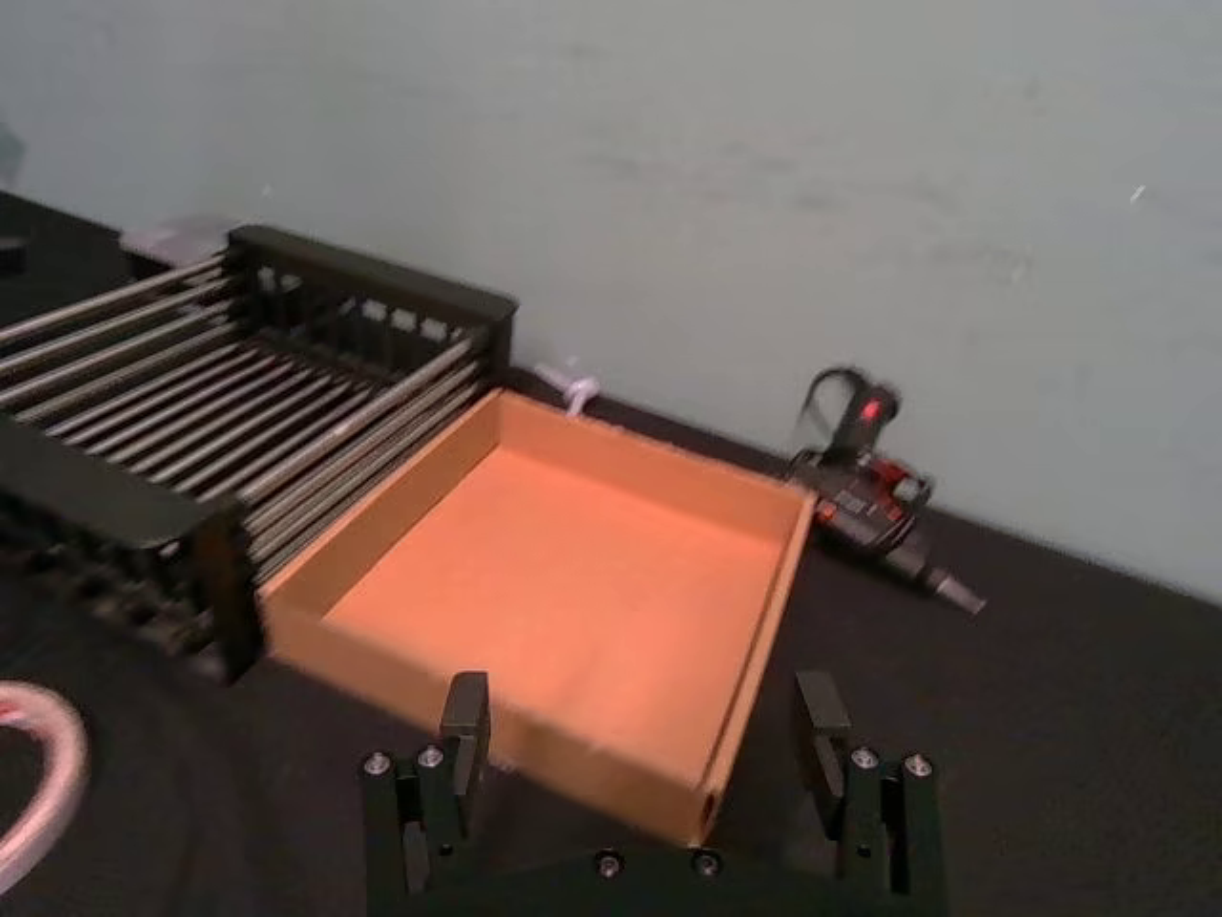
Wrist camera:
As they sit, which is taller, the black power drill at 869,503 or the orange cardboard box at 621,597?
black power drill

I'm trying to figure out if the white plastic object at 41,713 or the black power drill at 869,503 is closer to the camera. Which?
white plastic object

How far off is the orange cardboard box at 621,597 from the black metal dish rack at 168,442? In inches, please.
11.0

